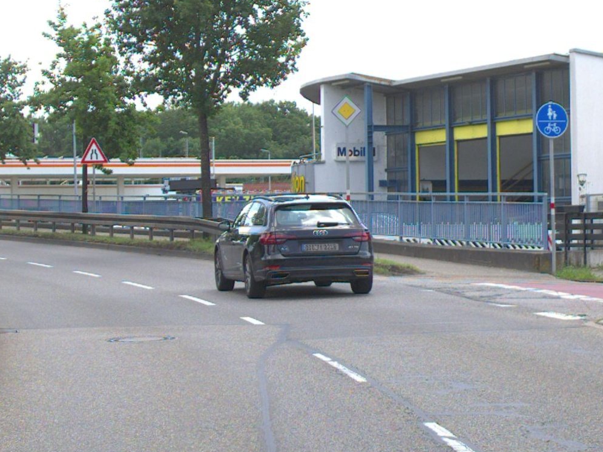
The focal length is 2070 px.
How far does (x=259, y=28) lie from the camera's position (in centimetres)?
4907

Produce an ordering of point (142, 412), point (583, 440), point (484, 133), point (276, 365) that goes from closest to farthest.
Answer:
point (583, 440) < point (142, 412) < point (276, 365) < point (484, 133)

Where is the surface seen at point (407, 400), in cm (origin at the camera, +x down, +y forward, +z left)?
(130, 1547, -79)

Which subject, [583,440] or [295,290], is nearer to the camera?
[583,440]

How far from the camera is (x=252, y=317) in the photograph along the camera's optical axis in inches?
1068

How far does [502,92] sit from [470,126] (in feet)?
7.98

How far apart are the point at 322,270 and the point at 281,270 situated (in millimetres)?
566

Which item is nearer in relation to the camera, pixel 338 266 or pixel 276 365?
pixel 276 365

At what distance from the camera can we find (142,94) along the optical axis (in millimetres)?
61399

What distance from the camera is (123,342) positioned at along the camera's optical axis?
2336cm

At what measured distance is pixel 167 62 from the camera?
1959 inches

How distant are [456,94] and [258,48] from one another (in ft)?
79.2

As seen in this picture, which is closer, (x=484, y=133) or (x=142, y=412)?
(x=142, y=412)

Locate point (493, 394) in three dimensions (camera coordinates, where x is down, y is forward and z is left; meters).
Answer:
(1.27, 15.78, -1.46)

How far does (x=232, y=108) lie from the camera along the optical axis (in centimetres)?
4916

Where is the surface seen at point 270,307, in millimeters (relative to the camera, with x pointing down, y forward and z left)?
(1141, 29187, 433)

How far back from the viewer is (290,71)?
160 ft

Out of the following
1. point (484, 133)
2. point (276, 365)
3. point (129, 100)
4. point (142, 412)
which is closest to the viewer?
point (142, 412)

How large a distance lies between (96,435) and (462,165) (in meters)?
62.8

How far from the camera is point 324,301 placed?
3040 centimetres

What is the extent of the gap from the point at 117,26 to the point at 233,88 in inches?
137

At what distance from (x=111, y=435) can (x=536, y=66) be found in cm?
5291

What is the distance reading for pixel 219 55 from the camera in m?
48.7
